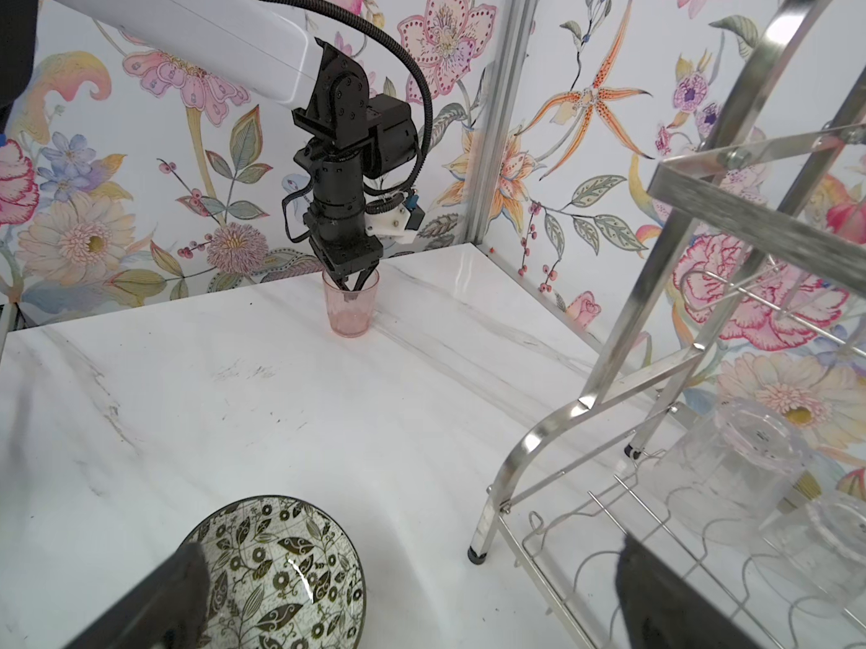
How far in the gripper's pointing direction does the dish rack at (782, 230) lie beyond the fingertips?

The forward offset of the dish rack at (782, 230) from the gripper's fingertips along the gripper's pointing direction is 70 mm.

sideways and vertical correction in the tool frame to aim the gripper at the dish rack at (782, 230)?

Aligning the claw with the dish rack at (782, 230) in the tool frame takes 123 mm to the right and 53 mm up.

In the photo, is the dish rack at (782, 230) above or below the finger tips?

The dish rack at (782, 230) appears above the finger tips in the photo.

